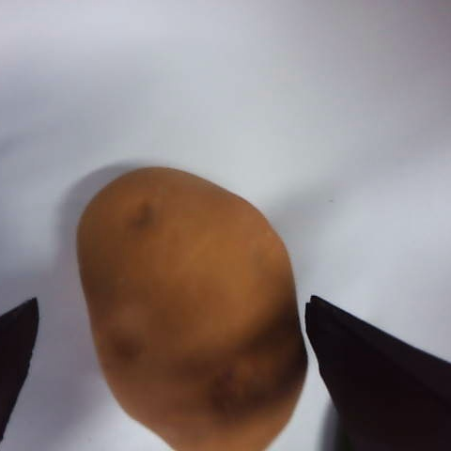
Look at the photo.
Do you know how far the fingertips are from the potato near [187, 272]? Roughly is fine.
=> The potato near [187, 272] is 0.02 m away.
